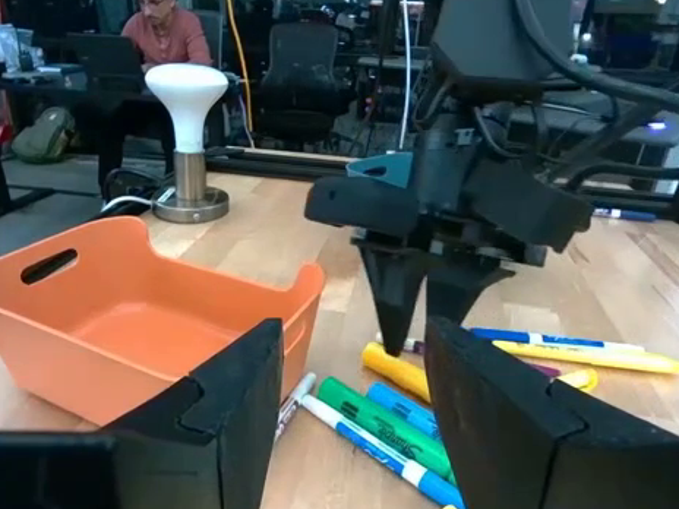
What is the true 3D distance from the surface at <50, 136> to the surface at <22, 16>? That's roughly 0.94 m.
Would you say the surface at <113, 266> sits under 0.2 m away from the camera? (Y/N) N
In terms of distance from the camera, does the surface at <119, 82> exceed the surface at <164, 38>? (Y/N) N
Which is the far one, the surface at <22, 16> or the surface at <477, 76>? The surface at <22, 16>, I'd say.
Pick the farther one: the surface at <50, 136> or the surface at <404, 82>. The surface at <50, 136> is the farther one.
